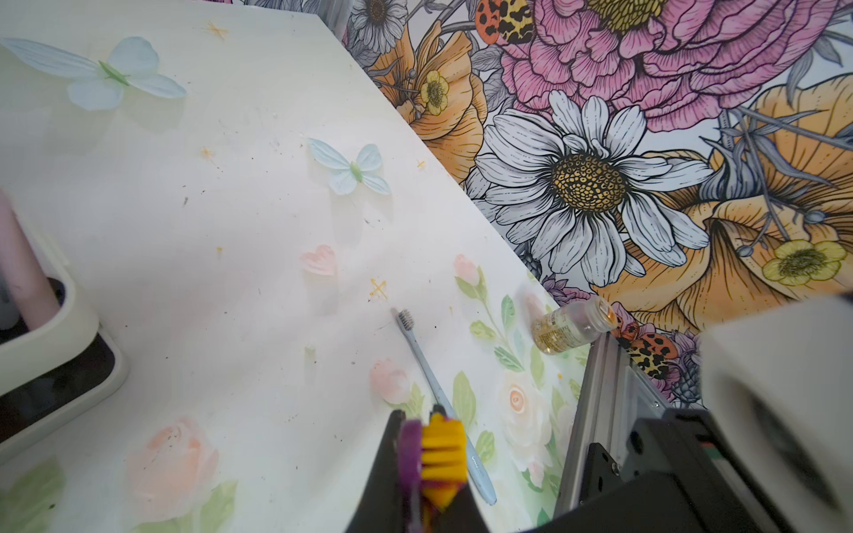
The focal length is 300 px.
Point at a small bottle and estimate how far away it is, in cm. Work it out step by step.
Position in the image: (573, 326)
Endpoints: (536, 344), (611, 307)
Apparent size = √((611 - 536)² + (344 - 307)²) = 84 px
Physical size ≈ 10.4 cm
Depth = focal length × physical size / apparent size = 300 × 10.4 / 84 = 37.1 cm
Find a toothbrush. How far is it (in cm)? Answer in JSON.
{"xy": [404, 319], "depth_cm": 31.3}
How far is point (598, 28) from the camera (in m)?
0.380
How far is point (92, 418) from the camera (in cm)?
17.8
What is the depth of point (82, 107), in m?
0.256
